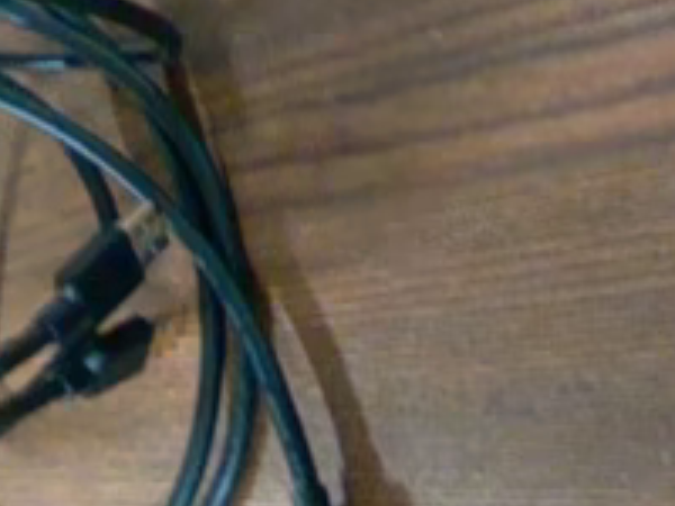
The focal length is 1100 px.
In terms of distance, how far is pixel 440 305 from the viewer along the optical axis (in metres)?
0.220

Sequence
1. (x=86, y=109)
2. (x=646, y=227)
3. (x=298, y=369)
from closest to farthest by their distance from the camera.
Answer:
(x=646, y=227)
(x=298, y=369)
(x=86, y=109)

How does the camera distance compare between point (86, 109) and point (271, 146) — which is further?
point (86, 109)

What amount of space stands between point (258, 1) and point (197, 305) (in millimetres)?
72

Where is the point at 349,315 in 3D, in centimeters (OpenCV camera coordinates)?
(0.2, 1.3, 23.4)

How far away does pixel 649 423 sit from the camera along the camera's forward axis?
0.631ft

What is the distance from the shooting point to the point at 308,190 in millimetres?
243

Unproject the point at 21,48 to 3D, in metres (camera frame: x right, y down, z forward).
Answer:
(-0.092, -0.059, 0.313)

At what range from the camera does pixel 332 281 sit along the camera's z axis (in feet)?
0.778

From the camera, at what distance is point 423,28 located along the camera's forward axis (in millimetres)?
228

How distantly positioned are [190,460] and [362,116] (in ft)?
0.285

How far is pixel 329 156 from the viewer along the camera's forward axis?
0.240m

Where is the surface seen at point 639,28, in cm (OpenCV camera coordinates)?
(5.2, -3.9, 19.9)

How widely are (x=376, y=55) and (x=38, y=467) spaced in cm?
15.0

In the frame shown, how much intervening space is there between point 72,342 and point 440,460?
81 millimetres

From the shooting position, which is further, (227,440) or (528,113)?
(227,440)

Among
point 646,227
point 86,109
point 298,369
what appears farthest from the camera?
point 86,109

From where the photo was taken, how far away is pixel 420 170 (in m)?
0.226

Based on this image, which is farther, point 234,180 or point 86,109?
point 86,109

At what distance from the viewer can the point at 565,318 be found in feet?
0.668

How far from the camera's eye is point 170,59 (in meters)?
0.272

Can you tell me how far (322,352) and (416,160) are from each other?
46 mm

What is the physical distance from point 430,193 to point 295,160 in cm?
3.7
